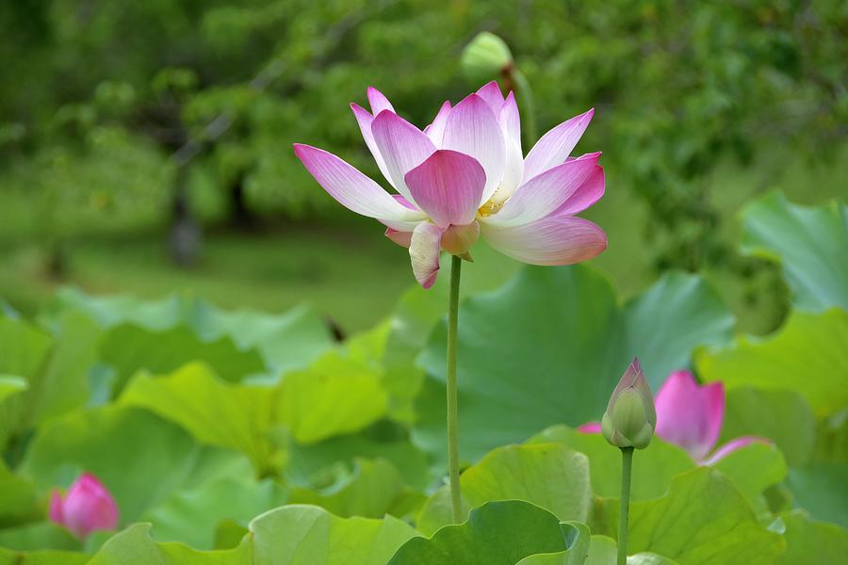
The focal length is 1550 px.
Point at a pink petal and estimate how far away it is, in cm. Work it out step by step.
Pixel: (352, 186)
Opposite edges: (294, 149), (416, 220)
Size in the image = √((416 − 294)² + (220 − 149)²) = 141 px
Real size ≈ 9.6 cm
Depth = focal length × real size / size in the image = 1550 × 9.6 / 141 = 105.5 cm
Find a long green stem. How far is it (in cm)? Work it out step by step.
Pixel: (453, 393)
Opposite edges: (453, 255), (455, 523)
Size in the image = √((455 − 453)² + (523 − 255)²) = 268 px
Real size ≈ 17.8 cm
Depth = focal length × real size / size in the image = 1550 × 17.8 / 268 = 102.9 cm
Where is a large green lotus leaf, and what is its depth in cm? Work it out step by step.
Pixel: (560, 350)
Opposite edges: (421, 401), (715, 297)
Size in the image = √((715 − 421)² + (401 − 297)²) = 312 px
Real size ≈ 33.0 cm
Depth = focal length × real size / size in the image = 1550 × 33.0 / 312 = 163.9 cm
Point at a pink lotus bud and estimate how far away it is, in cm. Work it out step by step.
Pixel: (690, 413)
Opposite edges: (677, 371), (703, 458)
Size in the image = √((703 − 677)² + (458 − 371)²) = 91 px
Real size ≈ 7.9 cm
Depth = focal length × real size / size in the image = 1550 × 7.9 / 91 = 134.6 cm
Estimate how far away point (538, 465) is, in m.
1.150
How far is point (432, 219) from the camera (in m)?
1.048
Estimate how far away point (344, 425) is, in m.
1.806
